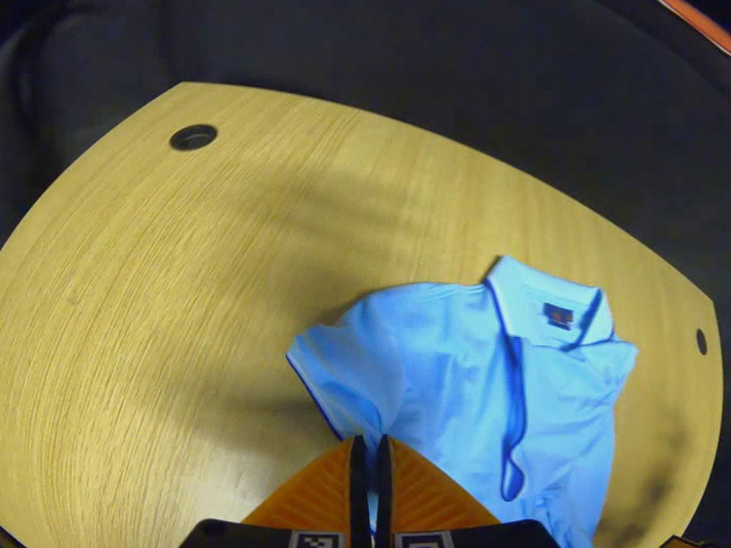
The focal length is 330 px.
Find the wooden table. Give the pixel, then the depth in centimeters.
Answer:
(127, 315), 21.5 centimeters

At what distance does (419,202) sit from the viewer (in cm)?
32.8

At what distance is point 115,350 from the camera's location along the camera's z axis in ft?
0.65

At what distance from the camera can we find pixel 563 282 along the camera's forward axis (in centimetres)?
29.5

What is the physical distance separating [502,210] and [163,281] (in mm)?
355

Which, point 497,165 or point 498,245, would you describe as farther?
point 497,165

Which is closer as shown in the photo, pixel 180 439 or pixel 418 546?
pixel 418 546

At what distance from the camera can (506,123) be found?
345 mm

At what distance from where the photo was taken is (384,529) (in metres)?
0.06

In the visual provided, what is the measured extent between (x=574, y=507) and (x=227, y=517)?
11.29 inches

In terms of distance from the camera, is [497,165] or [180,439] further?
[497,165]

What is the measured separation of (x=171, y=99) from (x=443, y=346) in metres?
0.52

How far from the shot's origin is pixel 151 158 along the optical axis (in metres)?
0.30

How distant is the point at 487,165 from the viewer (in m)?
0.39

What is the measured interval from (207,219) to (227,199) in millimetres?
32

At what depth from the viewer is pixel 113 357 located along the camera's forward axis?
195mm

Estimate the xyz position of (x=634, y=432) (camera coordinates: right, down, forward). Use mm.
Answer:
(295, 188, 225)

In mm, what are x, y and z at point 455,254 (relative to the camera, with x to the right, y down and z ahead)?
(85, -22, 300)

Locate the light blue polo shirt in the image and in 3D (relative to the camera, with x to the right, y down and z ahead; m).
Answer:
(475, 387), at (0.080, 0.093, 0.216)
